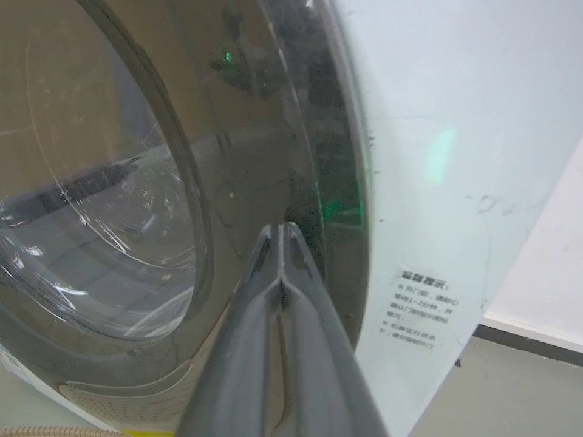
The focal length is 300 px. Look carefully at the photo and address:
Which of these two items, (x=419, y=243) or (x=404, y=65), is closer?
(x=404, y=65)

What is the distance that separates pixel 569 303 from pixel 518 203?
781 mm

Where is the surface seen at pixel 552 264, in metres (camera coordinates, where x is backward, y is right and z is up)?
(-0.644, 0.554, -0.099)

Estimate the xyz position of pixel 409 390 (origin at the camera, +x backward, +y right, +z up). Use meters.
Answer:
(-0.199, 0.077, -0.114)

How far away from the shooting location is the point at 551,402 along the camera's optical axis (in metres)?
0.62

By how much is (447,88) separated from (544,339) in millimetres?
879

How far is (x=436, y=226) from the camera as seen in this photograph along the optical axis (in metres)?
0.14

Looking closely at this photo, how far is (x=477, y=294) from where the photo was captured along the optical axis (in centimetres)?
15.2

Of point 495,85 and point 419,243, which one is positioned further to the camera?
point 419,243

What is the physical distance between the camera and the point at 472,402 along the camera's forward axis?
0.61 meters

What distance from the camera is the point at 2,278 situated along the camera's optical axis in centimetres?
28.9

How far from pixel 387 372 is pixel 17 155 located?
1.208 ft

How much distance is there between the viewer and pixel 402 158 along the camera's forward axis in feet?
0.44

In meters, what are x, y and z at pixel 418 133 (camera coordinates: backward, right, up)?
(-0.127, 0.053, 0.036)

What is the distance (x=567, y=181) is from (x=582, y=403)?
1.580ft

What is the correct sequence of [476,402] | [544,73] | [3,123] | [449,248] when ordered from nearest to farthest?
[544,73], [449,248], [3,123], [476,402]

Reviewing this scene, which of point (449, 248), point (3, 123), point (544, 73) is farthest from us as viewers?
point (3, 123)

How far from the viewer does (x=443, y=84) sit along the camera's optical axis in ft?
0.38

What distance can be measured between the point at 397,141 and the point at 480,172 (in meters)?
0.04

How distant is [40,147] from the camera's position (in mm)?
258

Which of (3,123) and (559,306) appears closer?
(3,123)

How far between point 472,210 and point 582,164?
616mm

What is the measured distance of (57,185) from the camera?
0.28m
